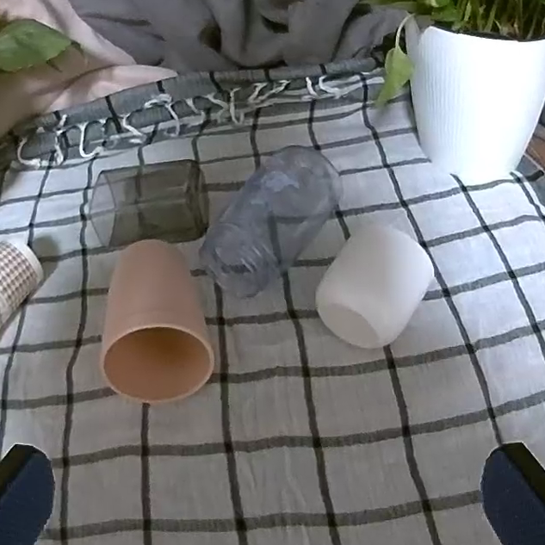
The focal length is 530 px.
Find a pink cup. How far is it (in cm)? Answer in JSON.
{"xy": [157, 322], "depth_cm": 31.8}
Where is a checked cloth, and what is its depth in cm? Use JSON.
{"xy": [303, 524], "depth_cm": 30.1}
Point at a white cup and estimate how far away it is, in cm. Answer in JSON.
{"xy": [376, 287], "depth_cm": 33.7}
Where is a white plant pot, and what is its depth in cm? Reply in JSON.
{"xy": [484, 107], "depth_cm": 40.1}
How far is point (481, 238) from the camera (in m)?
0.424
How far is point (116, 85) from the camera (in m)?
0.582
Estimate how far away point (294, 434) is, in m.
0.340
